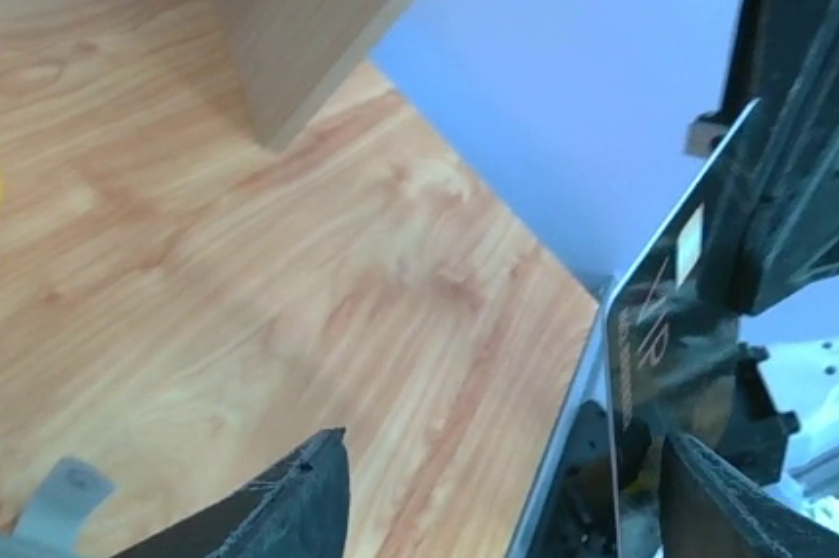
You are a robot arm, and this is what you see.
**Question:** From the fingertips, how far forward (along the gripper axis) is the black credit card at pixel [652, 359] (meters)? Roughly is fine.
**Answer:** Roughly 0.02 meters.

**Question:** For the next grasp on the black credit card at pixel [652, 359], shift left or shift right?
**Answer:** Right.

